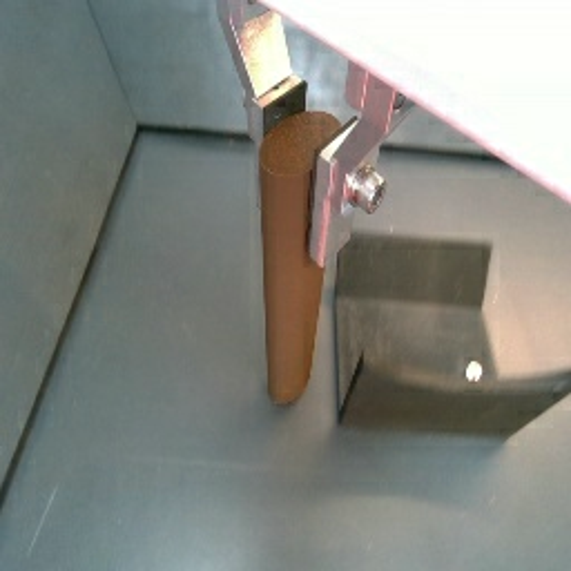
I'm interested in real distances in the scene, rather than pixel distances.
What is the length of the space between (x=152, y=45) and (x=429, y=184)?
302mm

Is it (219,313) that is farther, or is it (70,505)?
(219,313)

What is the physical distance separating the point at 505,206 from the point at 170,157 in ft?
1.11

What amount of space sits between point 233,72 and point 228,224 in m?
0.13

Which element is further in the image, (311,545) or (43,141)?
(43,141)

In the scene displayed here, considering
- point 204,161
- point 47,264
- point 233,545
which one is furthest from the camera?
point 204,161

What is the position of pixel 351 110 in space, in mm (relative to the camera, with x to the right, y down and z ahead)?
(75, -138, 360)

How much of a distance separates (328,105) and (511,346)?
238mm

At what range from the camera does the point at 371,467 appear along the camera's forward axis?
231 mm

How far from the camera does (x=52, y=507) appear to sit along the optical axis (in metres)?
0.21

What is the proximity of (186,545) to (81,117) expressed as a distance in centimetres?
28.5

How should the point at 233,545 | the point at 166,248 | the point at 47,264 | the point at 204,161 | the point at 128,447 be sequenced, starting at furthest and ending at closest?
the point at 204,161, the point at 166,248, the point at 47,264, the point at 128,447, the point at 233,545

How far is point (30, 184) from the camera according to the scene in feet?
0.87

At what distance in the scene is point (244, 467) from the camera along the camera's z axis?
228 millimetres

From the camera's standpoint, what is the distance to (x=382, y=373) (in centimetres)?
18.8

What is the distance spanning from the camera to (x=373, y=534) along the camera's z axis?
213 mm

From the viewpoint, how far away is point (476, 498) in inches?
8.82

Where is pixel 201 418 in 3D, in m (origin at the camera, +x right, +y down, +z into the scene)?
(-0.053, 0.068, 0.241)

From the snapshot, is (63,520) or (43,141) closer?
(63,520)

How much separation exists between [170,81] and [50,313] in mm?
212

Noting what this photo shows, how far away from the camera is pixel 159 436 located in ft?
0.77

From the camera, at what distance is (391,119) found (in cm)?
9.7

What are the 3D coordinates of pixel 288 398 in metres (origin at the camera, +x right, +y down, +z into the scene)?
(0.007, 0.055, 0.231)
